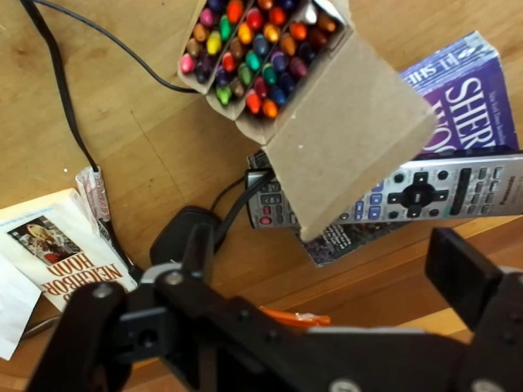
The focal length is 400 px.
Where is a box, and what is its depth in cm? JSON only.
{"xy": [355, 121], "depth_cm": 16.8}
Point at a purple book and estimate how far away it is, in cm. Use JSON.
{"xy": [456, 78], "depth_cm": 24.3}
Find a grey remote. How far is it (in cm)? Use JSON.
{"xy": [469, 183], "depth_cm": 26.8}
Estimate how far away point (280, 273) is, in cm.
47.7
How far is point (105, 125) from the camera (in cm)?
34.5
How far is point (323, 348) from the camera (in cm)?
7.9
